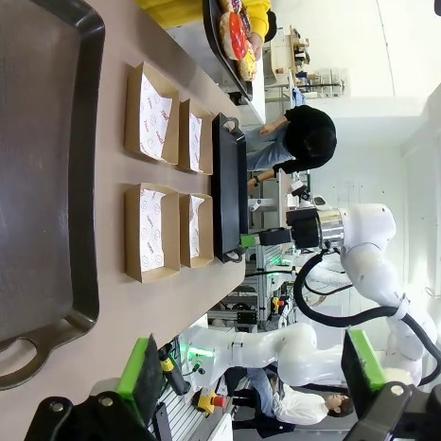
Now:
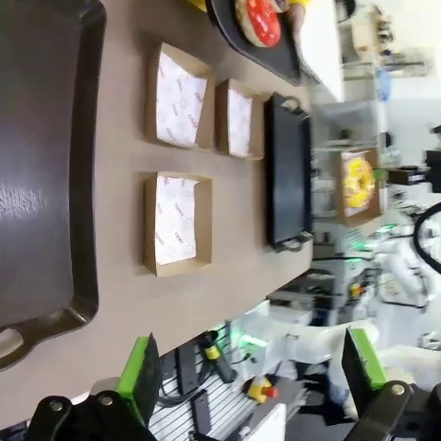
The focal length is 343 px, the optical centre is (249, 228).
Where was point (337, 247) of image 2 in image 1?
[258, 263]
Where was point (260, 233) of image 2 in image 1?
[209, 245]
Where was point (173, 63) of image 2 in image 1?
[147, 82]
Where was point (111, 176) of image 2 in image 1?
[100, 186]
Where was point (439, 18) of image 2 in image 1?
[355, 41]
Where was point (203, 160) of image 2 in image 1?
[168, 174]
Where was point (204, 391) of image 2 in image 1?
[163, 403]
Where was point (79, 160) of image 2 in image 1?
[80, 168]
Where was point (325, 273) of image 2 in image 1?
[245, 290]
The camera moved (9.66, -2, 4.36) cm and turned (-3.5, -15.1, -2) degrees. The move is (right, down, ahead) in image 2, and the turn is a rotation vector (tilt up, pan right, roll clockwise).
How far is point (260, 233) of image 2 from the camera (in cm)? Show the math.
Same point in image 1: (209, 245)
Lens distortion: small
Corrected for the turn = (209, 245) rotated by (3.5, 15.1, 2) degrees = (300, 224)
Shift in x = 300 - 260 = 40 px
Pixels from centre = 300 - 249 = 51 px
Depth = (focal length * move right - pixels from centre * move ahead) / shift = (343 * 9.66 - 51 * 4.36) / 40 = (3313.38 - 222.36) / 40 = 3091.02 / 40 = 77.3 cm
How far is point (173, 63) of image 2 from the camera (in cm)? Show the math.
Same point in image 1: (147, 82)
Lens distortion: too large to triangulate
Estimated depth: about 48.1 cm
